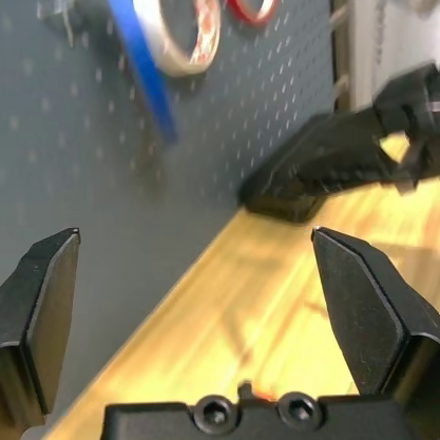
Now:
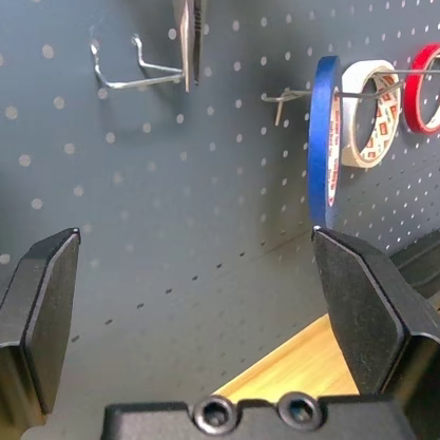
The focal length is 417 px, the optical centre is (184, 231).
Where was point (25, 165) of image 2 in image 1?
out of view
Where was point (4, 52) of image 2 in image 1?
out of view
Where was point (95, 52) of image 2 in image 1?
out of view
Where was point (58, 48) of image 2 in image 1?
out of view
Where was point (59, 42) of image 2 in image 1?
out of view
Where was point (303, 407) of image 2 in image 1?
on the gripper
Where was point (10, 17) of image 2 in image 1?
out of view
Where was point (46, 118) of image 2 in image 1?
out of view
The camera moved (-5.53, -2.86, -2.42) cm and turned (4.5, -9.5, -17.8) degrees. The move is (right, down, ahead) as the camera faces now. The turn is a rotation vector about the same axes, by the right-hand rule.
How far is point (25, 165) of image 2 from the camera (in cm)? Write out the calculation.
In image 1: out of view, so can't triangulate
Depth by eye ≈ 20.3 cm
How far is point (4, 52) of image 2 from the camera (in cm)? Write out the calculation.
In image 1: out of view, so can't triangulate
Depth by eye ≈ 18.2 cm
